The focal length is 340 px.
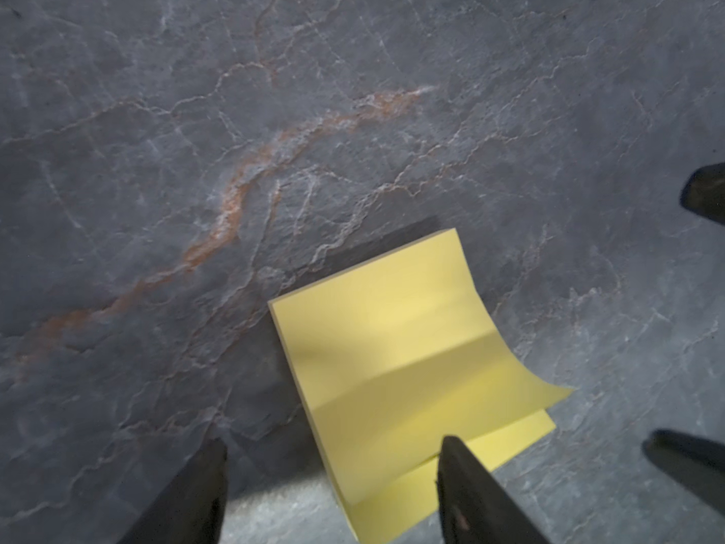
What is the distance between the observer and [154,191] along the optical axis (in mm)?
105

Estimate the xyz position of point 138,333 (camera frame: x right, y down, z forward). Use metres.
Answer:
(-0.072, 0.019, 0.103)

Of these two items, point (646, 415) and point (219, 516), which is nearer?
point (219, 516)

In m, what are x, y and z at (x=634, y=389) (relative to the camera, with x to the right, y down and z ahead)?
(0.134, 0.055, 0.190)

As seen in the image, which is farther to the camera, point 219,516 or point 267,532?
point 267,532

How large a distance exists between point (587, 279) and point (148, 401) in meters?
0.195

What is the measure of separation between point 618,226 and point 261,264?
0.593 ft

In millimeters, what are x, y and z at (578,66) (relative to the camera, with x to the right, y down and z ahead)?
(107, -97, 184)

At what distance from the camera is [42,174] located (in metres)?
0.093

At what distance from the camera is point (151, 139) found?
10.6 cm

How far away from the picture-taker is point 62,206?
9.5 centimetres

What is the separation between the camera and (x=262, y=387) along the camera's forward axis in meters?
0.118

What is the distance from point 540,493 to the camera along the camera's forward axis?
0.164 meters

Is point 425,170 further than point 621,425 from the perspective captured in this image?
No

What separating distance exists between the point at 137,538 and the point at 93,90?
11.7cm

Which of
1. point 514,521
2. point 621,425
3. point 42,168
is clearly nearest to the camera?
point 514,521

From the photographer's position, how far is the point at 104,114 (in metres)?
0.100

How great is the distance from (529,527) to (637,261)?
0.173m

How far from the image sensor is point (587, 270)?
0.593 ft

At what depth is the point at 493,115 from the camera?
0.161m

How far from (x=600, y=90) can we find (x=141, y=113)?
215mm

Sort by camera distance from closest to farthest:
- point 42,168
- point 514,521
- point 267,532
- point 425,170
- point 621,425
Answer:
point 514,521 → point 42,168 → point 267,532 → point 425,170 → point 621,425

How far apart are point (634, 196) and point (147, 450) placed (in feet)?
0.808
